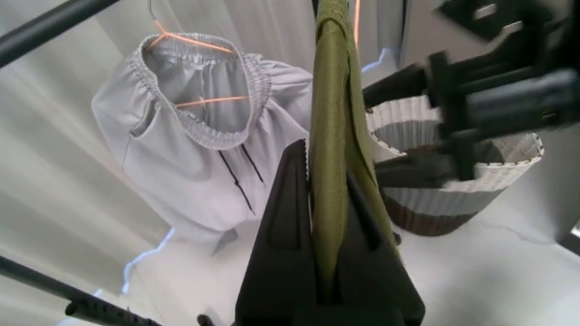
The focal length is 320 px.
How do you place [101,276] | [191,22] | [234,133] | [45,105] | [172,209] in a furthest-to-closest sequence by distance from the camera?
[101,276] → [191,22] → [45,105] → [172,209] → [234,133]

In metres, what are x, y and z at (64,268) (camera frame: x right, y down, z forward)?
(-0.867, 0.405, 1.168)

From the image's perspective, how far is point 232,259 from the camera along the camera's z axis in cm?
137.6

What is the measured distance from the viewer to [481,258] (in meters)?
1.142

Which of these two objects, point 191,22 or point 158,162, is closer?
point 158,162

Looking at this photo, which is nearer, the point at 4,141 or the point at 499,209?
the point at 4,141

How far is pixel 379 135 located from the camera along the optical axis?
1265 millimetres

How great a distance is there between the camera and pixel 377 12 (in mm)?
1752

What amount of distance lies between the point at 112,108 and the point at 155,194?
232 millimetres

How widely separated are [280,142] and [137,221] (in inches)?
42.37

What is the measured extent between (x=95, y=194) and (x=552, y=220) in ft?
5.607

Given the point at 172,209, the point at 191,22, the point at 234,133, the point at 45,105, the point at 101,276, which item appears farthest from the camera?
the point at 101,276

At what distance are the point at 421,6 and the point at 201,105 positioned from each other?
147.0cm

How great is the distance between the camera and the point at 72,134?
100.1cm

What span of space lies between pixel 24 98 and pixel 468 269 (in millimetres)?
1531

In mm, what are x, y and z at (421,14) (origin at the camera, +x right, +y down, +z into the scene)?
(676, -762, 1607)

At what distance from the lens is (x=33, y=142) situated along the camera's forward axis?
3.066 feet

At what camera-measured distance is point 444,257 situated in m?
1.177

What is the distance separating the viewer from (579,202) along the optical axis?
118.2 cm

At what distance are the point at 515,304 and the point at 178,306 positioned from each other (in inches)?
49.00

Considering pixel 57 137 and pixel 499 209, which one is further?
pixel 499 209

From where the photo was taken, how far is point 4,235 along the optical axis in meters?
0.991

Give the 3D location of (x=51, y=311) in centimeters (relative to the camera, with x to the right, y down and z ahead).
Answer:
(-101.9, 63.3, 129.7)
